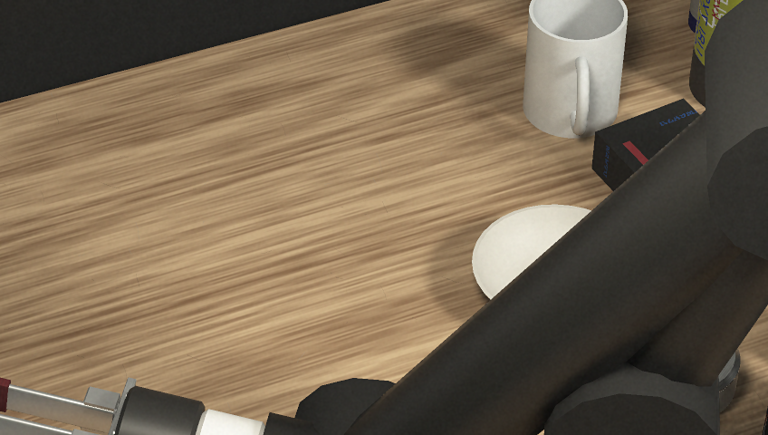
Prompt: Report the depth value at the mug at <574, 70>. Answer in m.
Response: The camera is 1.67 m from the mug at <574, 70>.

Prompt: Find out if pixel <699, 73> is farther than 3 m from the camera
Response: Nope

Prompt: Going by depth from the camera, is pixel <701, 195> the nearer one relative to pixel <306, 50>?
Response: Yep

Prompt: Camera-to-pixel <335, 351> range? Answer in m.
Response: It's about 1.55 m away.

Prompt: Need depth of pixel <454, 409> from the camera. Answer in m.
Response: Its depth is about 1.25 m.

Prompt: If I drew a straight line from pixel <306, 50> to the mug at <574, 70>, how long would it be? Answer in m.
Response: Just about 0.26 m.

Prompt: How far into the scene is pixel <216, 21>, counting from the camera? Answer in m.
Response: It's 1.89 m away.

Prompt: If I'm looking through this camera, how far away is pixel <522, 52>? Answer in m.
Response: The depth is 1.80 m.

